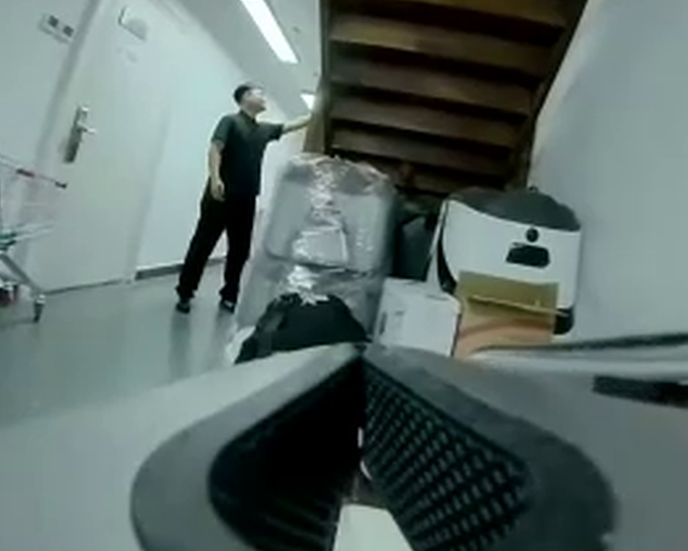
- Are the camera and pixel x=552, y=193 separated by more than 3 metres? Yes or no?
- no
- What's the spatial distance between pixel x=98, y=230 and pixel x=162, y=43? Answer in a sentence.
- That's roughly 1.37 metres.
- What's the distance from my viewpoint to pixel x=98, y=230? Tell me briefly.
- 2.40 metres, roughly.
